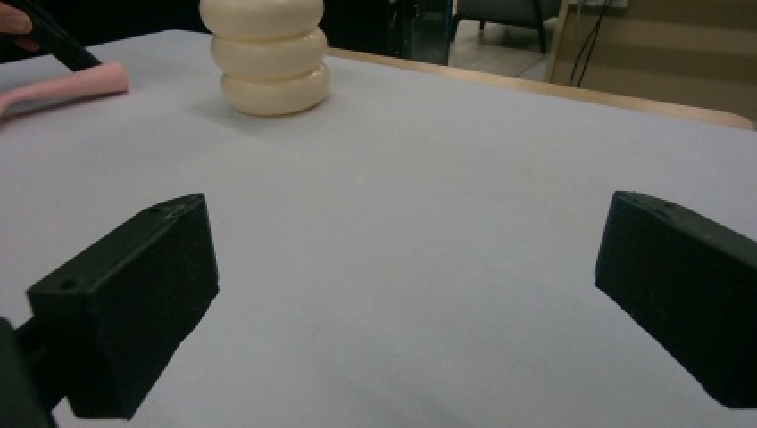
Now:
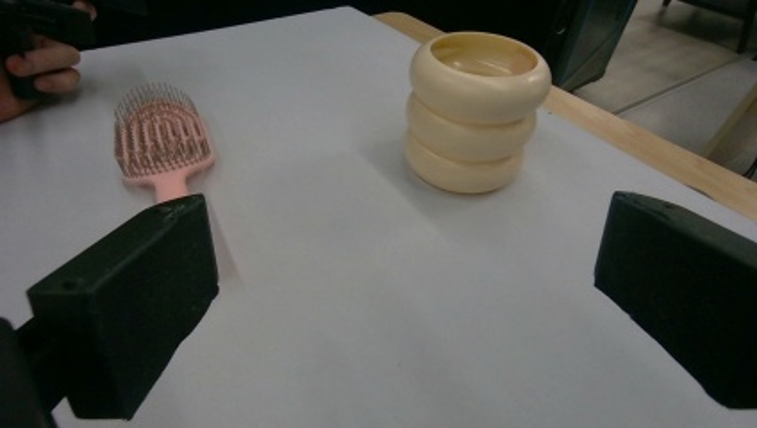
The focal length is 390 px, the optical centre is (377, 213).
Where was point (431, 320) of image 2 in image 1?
[259, 191]
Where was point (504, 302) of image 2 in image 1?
[326, 167]
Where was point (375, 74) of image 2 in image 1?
[204, 64]
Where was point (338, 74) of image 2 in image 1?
[166, 69]
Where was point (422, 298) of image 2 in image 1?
[250, 181]
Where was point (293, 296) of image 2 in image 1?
[120, 207]
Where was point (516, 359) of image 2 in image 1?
[337, 195]
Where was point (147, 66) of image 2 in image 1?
out of view
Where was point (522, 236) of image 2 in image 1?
[341, 130]
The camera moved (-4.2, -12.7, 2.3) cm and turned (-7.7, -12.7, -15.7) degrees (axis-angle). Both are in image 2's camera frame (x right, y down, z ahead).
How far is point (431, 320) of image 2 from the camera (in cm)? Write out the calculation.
Same point in image 1: (259, 191)
Lens distortion: small
Without the rotation = (259, 191) rotated by (7.7, 12.7, 15.7) degrees = (364, 121)
Parallax in y = 121 − 320 = -199 px
Pixels from centre = 121 − 213 = -92 px
Depth = (focal length × move down − pixels from centre × move ahead) ÷ parallax = (390 × (-12.7) − (-92) × 2.3) ÷ (-199) = (-4953 − (-211.6)) ÷ (-199) = -4741.4 ÷ (-199) = 23.8 cm
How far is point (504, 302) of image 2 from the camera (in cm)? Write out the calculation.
Same point in image 1: (326, 167)
Lens distortion: small
Without the rotation = (326, 167) rotated by (7.7, 12.7, 15.7) degrees = (434, 113)
Parallax in y = 113 − 302 = -189 px
Pixels from centre = 113 − 213 = -100 px
Depth = (focal length × move down − pixels from centre × move ahead) ÷ parallax = (390 × (-12.7) − (-100) × 2.3) ÷ (-189) = (-4953 − (-230)) ÷ (-189) = -4723 ÷ (-189) = 25.0 cm
